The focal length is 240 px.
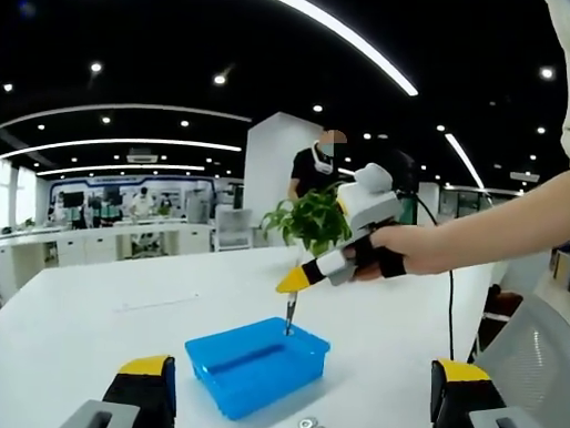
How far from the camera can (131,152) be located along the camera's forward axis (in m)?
4.687

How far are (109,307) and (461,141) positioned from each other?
4850 mm

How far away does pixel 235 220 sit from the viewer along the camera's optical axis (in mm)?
3159

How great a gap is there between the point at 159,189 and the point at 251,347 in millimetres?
5636

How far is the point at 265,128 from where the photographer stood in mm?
3671

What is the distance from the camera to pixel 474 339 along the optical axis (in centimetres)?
30.1

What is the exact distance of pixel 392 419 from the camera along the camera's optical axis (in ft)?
0.550

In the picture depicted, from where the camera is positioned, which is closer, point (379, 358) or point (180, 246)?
point (379, 358)

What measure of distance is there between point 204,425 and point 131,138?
5.280 meters

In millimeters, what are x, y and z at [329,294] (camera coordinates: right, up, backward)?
(125, -224, -619)

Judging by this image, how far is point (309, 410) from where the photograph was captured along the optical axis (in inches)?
7.89

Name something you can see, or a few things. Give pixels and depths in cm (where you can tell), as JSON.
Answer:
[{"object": "potted plant", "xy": [316, 220], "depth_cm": 73.1}, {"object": "grey chair", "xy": [542, 357]}, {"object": "blue container", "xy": [257, 364], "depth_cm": 29.2}]

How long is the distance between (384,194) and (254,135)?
13.034 ft

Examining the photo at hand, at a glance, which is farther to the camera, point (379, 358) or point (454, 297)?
point (454, 297)

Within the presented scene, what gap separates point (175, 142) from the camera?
4.666 metres

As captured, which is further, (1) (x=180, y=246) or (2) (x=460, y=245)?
(1) (x=180, y=246)

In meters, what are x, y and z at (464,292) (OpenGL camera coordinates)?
(0.593, -0.240, -0.577)

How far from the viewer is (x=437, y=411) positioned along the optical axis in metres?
0.048
